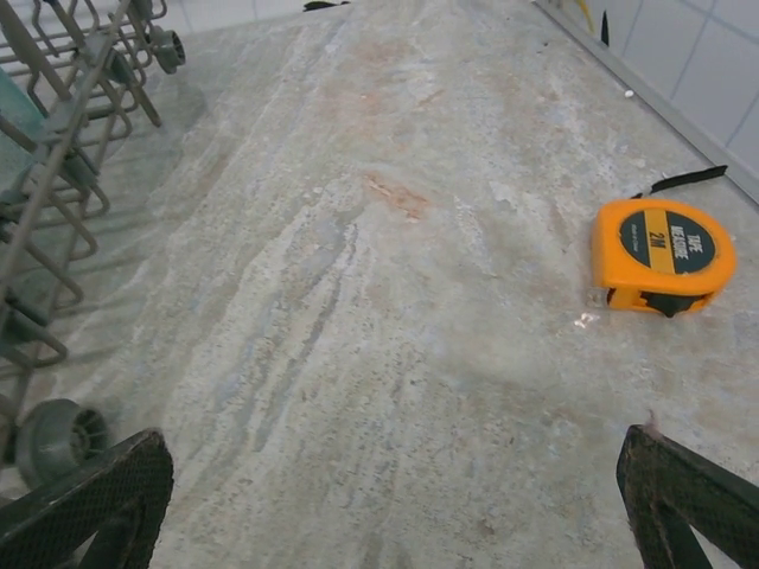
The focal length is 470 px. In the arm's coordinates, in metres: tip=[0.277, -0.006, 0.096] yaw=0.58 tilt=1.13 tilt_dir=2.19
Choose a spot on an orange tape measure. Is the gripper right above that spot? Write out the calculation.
Orange tape measure: pixel (662, 255)
Going straight down, the gripper lands at: (416, 539)
Gap right in the picture ≈ 0.117 m
Gap up in the picture ≈ 0.109 m
Picture right, in the arm's axes = (cos(yaw), sin(yaw)) = (cos(0.58), sin(0.58)) = (0.836, 0.548)
Picture up, in the arm's axes = (-sin(yaw), cos(yaw)) = (-0.548, 0.836)
Move = gap right × picture right + gap up × picture up = 0.117 × (0.836, 0.548) + 0.109 × (-0.548, 0.836) = (0.038, 0.155) m
New position = tip + move = (0.277, -0.006) + (0.038, 0.155) = (0.315, 0.149) m
Length of the move = √(0.038² + 0.155²) = 0.160 m
Lined up (within 0.02 m)? 0.160 ≥ 0.02, so no
